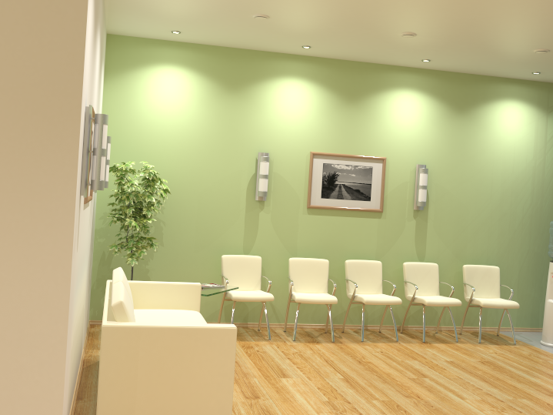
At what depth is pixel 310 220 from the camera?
27.7ft

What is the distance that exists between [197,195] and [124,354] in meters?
3.90

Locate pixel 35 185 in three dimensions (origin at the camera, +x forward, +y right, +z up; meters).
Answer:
(3.80, -1.34, 0.12)

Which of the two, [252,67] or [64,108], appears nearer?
[64,108]

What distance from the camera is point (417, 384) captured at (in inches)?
244

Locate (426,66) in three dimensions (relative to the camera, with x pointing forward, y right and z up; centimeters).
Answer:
(857, 189, 178)

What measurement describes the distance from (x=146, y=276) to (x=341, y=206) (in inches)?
99.6

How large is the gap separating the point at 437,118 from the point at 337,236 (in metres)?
2.02

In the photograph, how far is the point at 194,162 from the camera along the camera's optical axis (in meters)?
8.09

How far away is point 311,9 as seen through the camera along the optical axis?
6.26 m

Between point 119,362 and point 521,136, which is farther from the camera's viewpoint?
point 521,136

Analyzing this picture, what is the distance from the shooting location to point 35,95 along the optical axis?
3.79 m

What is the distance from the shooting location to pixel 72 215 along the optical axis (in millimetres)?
3854

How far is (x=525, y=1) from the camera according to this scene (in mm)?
5603

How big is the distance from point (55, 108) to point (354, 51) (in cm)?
485

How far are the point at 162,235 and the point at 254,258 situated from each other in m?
1.12

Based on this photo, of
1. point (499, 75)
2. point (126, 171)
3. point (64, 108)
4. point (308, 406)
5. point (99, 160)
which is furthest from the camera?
point (499, 75)

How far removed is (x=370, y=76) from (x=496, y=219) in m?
2.53

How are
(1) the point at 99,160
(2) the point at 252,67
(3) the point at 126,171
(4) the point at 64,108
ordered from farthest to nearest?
(2) the point at 252,67 → (3) the point at 126,171 → (1) the point at 99,160 → (4) the point at 64,108

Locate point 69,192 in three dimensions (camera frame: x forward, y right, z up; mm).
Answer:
(3846, -1167, 87)

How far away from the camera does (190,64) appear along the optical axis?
26.4 feet

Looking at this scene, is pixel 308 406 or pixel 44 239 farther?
pixel 308 406

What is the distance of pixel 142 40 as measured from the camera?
790 centimetres
